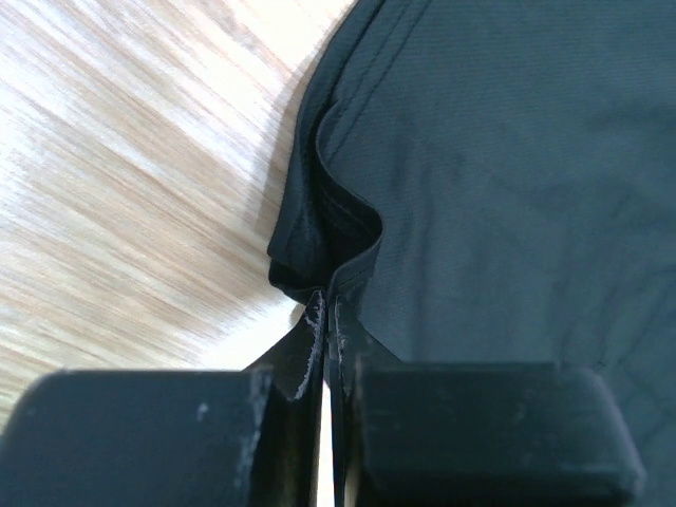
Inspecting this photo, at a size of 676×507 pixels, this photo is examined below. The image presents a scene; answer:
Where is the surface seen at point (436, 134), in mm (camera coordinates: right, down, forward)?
(37, -46, 158)

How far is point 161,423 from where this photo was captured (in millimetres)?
32

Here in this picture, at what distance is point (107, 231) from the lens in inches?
5.11

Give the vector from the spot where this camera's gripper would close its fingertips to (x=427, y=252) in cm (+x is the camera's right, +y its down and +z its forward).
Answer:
(3.9, -1.9, 1.9)

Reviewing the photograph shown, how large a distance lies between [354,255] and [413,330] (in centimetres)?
4.9

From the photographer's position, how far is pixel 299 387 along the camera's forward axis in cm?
7.2

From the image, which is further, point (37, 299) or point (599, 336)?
point (599, 336)

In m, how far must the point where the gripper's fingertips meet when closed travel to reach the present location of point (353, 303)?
0.02

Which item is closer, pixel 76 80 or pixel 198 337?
pixel 76 80

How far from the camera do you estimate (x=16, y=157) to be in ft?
0.38

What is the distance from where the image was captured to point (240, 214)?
144 mm

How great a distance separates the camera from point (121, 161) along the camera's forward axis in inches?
4.96

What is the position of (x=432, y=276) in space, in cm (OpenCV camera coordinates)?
(3.9, 0.9, 17.3)

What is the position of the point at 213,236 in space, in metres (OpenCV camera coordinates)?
(-0.043, -0.007, 0.143)

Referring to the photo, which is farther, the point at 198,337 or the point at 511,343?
the point at 511,343

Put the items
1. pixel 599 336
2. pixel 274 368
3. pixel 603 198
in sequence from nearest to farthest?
1. pixel 274 368
2. pixel 603 198
3. pixel 599 336

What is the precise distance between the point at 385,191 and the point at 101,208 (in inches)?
3.77

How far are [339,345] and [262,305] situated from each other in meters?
0.06

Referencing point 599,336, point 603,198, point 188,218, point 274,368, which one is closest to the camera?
point 274,368

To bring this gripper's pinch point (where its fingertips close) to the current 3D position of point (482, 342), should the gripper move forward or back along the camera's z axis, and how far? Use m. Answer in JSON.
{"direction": "forward", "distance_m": 0.049}

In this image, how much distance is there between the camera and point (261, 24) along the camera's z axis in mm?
130

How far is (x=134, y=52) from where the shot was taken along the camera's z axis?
0.12m

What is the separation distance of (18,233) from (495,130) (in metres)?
0.17

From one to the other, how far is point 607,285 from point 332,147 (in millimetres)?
183

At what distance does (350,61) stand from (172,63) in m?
0.06

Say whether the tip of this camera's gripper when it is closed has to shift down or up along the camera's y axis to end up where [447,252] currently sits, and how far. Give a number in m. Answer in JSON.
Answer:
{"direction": "up", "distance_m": 0.019}

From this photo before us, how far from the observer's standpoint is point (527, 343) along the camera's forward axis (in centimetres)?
21.1
